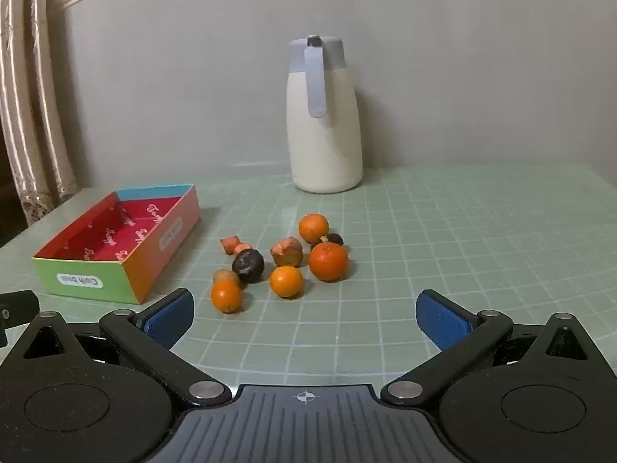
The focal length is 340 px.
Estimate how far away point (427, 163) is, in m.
0.69
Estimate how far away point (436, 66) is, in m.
0.60
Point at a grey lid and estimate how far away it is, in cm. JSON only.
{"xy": [332, 45], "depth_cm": 50.1}
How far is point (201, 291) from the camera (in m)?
0.36
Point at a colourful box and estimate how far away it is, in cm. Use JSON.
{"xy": [114, 252], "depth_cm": 45.2}
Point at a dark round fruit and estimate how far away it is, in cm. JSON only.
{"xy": [247, 266], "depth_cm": 36.4}
